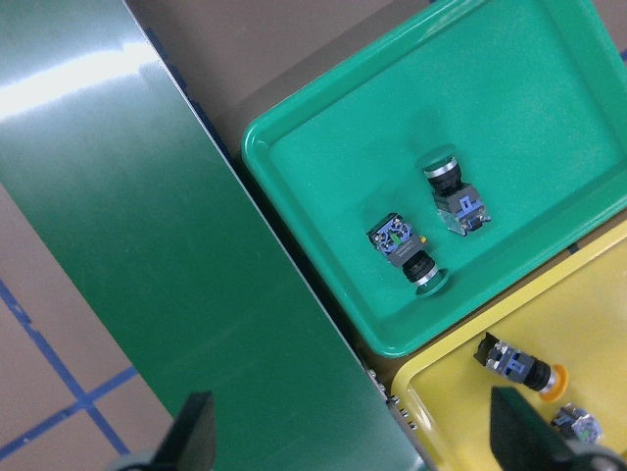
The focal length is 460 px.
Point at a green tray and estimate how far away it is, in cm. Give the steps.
Pixel: (516, 82)
Opposite edges: (386, 35), (539, 264)
Apparent span = sqrt((539 - 386)^2 + (264 - 35)^2) = 275 px
Physical span ≈ 25.8 cm
Distance = focal length * physical span / apparent span = 460 * 25.8 / 275 = 43.2 cm
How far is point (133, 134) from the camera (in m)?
0.363
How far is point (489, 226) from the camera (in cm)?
45.7
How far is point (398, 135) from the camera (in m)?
0.442
